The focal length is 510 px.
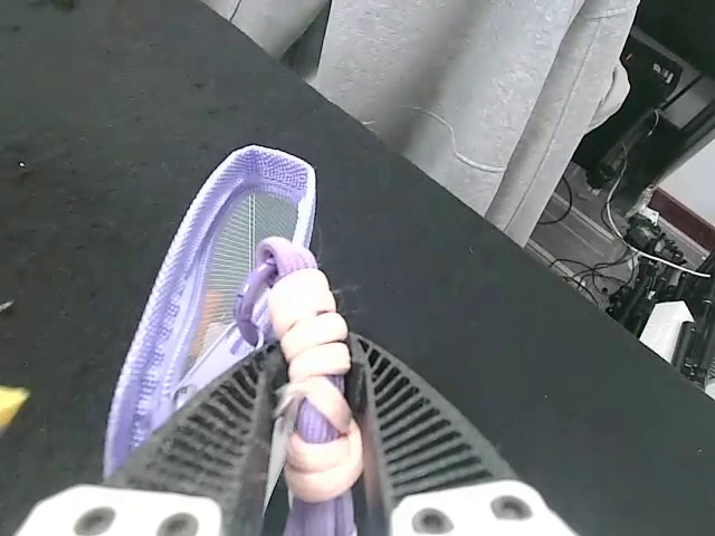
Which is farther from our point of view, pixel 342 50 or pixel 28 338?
pixel 342 50

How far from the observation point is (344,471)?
11.3 centimetres

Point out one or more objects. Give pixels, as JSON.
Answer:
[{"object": "purple pouch", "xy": [190, 302]}]

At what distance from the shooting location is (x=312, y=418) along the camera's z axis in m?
0.114

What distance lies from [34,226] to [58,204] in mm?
22

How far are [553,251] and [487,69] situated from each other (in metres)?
1.121

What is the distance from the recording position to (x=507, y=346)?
0.391 meters

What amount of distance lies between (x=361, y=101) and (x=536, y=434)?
15.70 inches

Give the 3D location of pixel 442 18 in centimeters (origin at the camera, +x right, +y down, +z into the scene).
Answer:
(9.2, -24.5, 50.7)

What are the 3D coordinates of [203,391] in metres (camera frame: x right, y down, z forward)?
(-0.030, 0.027, 0.106)

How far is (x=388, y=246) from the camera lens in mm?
409

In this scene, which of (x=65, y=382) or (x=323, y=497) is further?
(x=65, y=382)

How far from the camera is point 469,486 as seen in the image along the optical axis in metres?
0.083

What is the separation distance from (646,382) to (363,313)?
0.234 meters

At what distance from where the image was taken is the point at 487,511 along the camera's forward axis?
0.249 feet

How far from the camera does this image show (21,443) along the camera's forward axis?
29.1 centimetres

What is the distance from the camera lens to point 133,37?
447 millimetres

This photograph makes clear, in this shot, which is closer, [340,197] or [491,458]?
[491,458]
